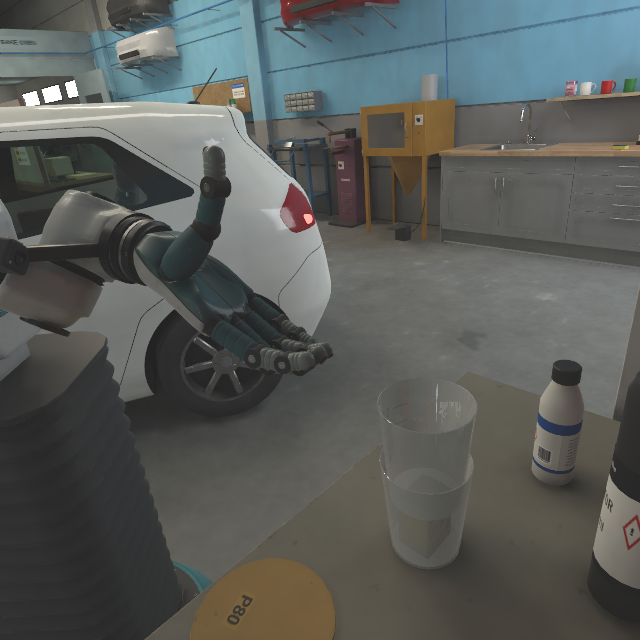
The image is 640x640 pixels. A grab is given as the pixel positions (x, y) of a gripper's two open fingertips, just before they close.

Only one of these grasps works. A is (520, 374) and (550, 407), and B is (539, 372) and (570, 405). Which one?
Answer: B

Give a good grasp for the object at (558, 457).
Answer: [[540, 385], [588, 394]]

